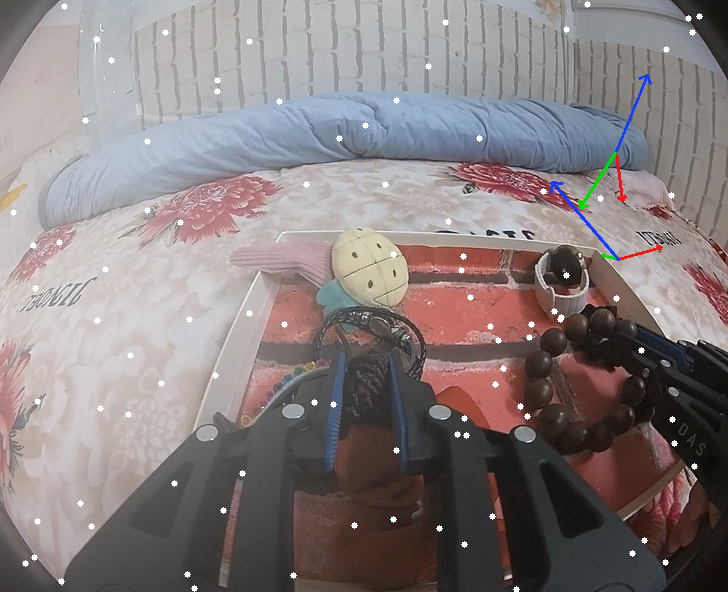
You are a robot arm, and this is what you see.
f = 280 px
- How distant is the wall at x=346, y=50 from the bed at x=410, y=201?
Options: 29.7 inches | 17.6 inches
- 29.7 inches
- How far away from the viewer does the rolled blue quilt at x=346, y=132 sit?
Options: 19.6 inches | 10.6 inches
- 19.6 inches
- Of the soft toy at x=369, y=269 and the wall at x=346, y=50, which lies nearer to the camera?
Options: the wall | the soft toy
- the soft toy
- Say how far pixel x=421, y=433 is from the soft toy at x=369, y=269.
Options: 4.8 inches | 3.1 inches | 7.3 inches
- 4.8 inches
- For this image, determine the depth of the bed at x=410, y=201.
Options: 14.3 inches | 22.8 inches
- 14.3 inches
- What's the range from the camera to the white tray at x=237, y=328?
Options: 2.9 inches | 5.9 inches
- 5.9 inches
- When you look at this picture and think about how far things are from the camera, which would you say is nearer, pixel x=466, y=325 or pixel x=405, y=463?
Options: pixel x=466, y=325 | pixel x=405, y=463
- pixel x=405, y=463
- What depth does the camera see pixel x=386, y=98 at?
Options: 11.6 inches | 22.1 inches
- 22.1 inches
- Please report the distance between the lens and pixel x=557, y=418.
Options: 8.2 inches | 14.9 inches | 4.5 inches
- 4.5 inches
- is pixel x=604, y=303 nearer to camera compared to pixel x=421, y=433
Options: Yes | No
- No
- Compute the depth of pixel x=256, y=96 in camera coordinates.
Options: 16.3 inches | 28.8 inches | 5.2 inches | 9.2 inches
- 28.8 inches
